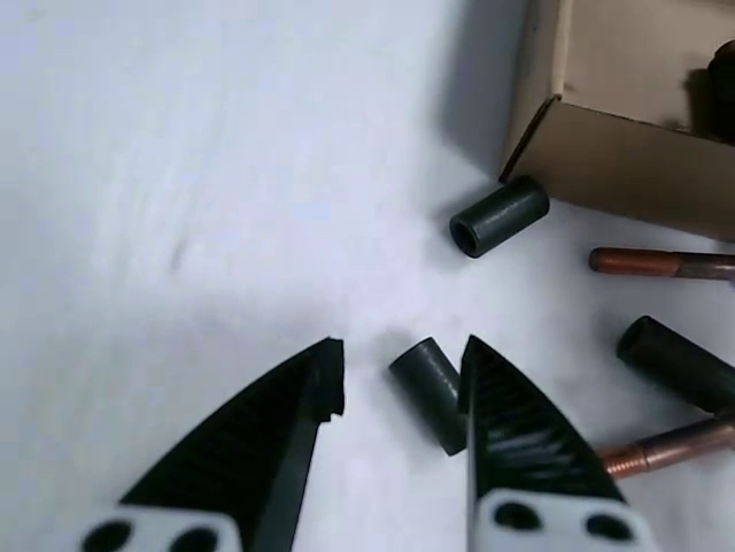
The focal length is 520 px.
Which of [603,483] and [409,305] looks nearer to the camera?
[603,483]

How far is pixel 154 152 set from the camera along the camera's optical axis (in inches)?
8.06

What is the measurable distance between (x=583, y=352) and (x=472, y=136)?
0.098m

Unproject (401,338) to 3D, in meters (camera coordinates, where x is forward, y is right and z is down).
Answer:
(0.182, 0.012, 0.022)

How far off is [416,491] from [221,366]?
0.246 feet

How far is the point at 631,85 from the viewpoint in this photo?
23.0 cm

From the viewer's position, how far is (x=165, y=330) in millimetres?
177

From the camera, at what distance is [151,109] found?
8.37 inches

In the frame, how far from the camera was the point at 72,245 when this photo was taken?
18.7cm

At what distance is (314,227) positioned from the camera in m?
0.197

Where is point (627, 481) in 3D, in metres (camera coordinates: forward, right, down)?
(0.169, 0.084, 0.066)

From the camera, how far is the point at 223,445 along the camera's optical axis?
0.094m

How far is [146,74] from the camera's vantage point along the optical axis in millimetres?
220

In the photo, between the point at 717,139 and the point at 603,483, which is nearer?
the point at 603,483

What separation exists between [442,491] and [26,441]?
0.424ft

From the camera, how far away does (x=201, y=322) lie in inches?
7.04

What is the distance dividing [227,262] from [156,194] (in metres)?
0.040

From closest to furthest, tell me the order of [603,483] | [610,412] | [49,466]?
[603,483]
[49,466]
[610,412]

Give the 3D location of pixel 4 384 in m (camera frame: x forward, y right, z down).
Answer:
(0.166, -0.116, 0.035)

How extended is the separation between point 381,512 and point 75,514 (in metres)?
0.090

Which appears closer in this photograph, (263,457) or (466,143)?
(263,457)

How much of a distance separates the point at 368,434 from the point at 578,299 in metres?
0.092

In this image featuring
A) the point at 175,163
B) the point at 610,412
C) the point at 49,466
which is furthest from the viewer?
the point at 175,163
